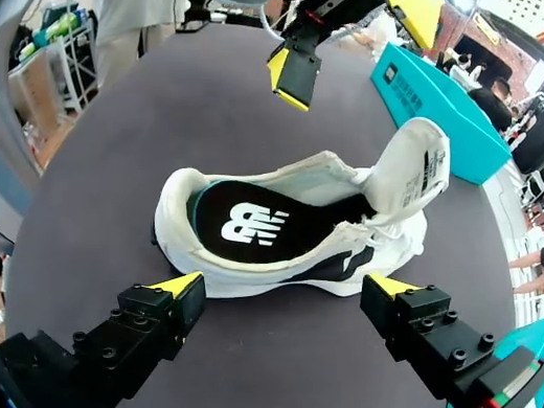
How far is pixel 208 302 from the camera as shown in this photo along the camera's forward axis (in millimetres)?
189

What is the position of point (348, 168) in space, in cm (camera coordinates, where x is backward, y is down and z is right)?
(-16.0, -2.7, 5.9)

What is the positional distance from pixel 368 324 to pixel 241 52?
61.3 centimetres

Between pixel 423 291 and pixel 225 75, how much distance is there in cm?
46.3

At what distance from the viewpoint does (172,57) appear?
411 mm

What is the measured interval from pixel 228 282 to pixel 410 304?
12.7 centimetres

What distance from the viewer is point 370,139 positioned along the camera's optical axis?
364mm

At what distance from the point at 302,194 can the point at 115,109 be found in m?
0.362

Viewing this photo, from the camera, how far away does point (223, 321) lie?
183 millimetres

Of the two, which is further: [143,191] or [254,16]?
[254,16]

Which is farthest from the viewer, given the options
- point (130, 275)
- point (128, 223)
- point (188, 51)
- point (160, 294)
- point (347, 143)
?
point (188, 51)

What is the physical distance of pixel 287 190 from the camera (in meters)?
0.173

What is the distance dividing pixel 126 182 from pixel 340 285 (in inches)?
10.74

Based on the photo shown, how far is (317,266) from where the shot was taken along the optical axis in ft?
0.492

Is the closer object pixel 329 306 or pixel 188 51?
pixel 329 306

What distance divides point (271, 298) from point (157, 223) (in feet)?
0.435

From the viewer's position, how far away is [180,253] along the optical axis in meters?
0.124

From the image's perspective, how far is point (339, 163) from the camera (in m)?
0.153

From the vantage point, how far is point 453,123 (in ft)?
0.881

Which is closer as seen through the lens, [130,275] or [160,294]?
[160,294]

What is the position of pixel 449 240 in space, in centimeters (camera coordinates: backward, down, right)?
(-28.2, 6.5, 30.0)

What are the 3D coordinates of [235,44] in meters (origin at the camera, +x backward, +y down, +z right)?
(-0.494, -0.444, -0.109)

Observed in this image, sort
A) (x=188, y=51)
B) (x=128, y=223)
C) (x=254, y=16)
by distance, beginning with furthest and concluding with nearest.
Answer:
(x=254, y=16), (x=188, y=51), (x=128, y=223)
